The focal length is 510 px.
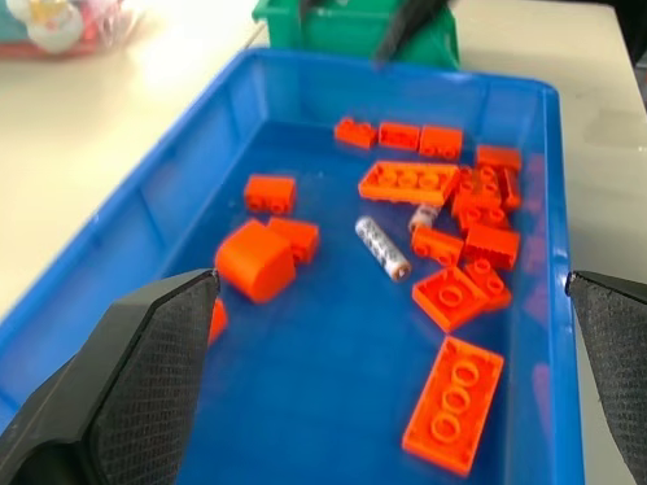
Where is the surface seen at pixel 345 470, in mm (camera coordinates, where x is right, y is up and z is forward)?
(10, -98, 217)

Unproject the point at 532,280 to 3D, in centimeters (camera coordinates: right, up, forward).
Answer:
(9.6, -1.8, 23.0)

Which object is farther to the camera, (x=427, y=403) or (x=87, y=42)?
(x=87, y=42)

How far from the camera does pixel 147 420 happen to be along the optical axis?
68mm

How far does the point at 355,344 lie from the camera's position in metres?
0.259

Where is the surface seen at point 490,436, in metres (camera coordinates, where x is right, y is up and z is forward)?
(0.073, -0.085, 0.218)

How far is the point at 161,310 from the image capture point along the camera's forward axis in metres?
0.076

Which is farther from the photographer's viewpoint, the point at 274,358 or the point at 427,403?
the point at 274,358

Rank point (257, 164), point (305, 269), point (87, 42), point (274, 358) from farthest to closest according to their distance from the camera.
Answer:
point (87, 42)
point (257, 164)
point (305, 269)
point (274, 358)

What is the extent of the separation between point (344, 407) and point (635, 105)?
0.375 m

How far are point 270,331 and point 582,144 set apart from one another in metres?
0.278

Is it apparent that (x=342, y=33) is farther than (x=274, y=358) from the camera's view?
Yes

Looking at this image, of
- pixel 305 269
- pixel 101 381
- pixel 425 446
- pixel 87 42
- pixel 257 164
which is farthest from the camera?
pixel 87 42

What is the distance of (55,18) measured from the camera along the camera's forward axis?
0.478 m

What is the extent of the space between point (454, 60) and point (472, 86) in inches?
2.24

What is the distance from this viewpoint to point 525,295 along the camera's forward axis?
239 millimetres

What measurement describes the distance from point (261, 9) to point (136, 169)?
189mm

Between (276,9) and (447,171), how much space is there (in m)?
0.191

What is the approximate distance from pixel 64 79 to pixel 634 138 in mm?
508

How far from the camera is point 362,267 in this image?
29.5 centimetres

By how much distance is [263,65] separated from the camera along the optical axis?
38.1cm

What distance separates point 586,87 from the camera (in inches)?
17.64

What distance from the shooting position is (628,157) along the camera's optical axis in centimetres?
36.6
